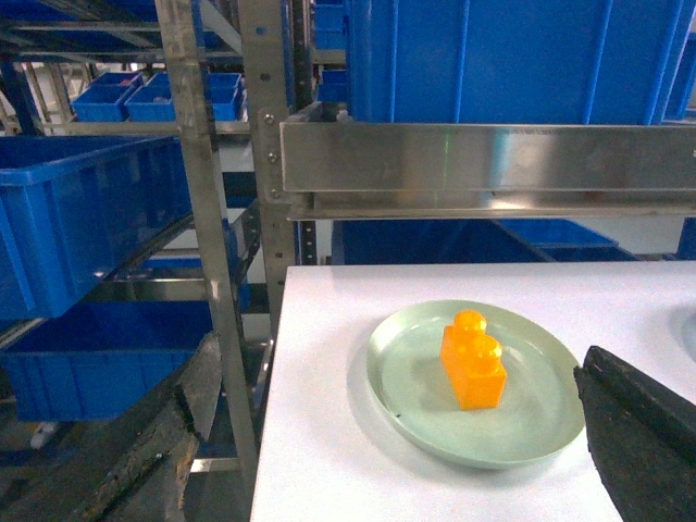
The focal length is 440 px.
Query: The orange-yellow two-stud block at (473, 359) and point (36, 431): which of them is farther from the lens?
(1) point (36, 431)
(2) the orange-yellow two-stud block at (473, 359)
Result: 1
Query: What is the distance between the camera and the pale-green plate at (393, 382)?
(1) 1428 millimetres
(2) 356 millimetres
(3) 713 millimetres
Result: 2
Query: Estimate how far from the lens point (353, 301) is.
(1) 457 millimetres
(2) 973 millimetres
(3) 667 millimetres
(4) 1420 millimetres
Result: 1
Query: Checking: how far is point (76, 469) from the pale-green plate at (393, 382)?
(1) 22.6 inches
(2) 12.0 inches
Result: 2
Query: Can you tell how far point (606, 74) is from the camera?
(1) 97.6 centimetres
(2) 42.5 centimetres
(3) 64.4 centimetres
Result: 2
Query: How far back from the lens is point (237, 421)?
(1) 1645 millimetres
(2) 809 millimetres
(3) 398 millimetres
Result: 2
